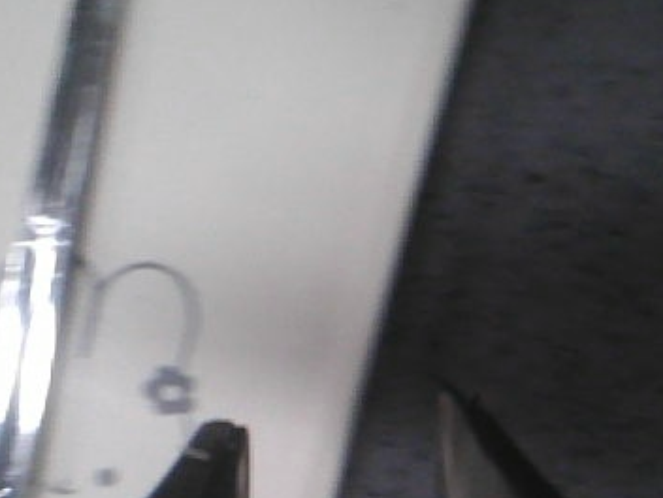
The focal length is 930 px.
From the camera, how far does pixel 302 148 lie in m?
0.203

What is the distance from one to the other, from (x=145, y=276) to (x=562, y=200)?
0.094 metres

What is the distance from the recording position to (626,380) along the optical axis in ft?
0.680

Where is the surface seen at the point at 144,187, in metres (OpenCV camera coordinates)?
(-0.041, -0.014, 0.205)

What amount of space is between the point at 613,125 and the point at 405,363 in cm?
6.9

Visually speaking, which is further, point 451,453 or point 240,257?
point 240,257

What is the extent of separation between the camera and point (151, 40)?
0.202 meters

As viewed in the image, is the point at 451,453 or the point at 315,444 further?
the point at 315,444

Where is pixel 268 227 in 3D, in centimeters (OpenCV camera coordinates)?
(-1.4, -0.5, 20.4)

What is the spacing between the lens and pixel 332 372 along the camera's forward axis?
0.204 metres

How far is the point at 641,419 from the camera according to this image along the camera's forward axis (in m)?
0.208

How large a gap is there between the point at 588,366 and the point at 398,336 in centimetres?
4.3

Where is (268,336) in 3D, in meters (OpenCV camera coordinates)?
(-0.014, 0.019, 0.206)

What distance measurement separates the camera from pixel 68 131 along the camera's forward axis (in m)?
0.203

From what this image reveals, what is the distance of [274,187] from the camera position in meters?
0.203

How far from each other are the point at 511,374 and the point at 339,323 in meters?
0.040

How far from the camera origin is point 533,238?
205 millimetres

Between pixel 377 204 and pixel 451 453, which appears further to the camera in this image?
pixel 377 204

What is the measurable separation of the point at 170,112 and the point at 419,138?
0.055m

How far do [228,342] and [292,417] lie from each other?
0.022 metres

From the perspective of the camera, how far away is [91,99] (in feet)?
0.665
